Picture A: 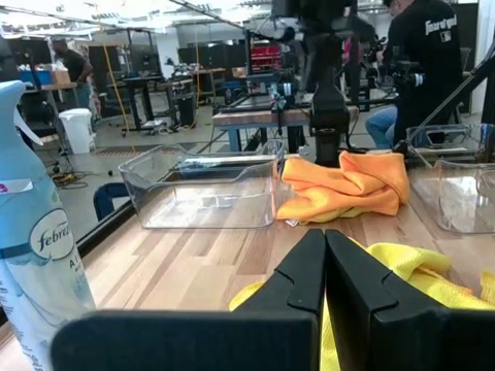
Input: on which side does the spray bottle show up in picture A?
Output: left
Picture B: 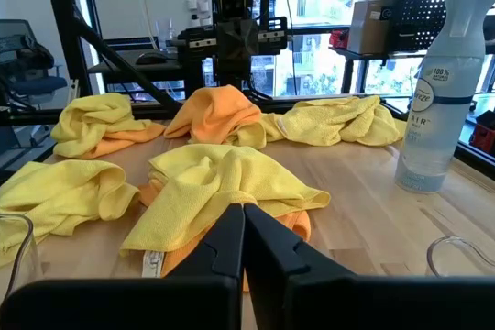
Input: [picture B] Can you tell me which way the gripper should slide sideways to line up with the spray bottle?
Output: right
